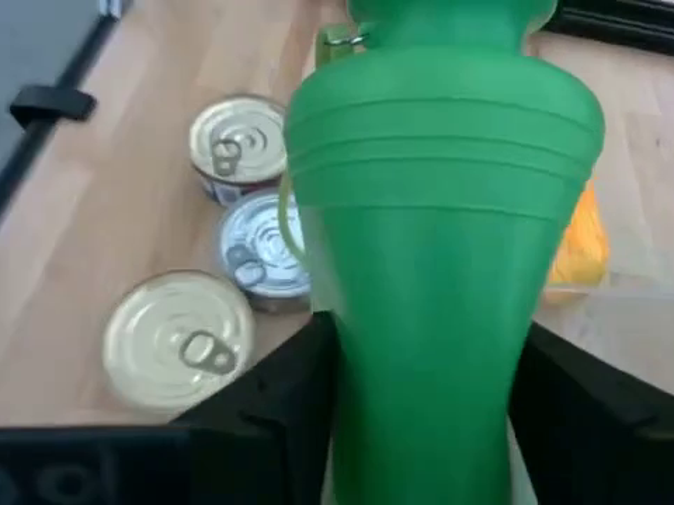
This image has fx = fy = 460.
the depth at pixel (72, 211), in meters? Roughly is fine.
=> 0.34 meters
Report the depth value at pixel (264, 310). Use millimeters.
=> 309 millimeters
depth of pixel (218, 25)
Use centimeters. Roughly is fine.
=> 45 centimeters
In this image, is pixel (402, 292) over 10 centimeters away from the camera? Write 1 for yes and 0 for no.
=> 0
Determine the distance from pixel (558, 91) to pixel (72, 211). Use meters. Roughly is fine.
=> 0.35 meters
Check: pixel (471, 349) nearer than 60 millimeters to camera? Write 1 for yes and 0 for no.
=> 0
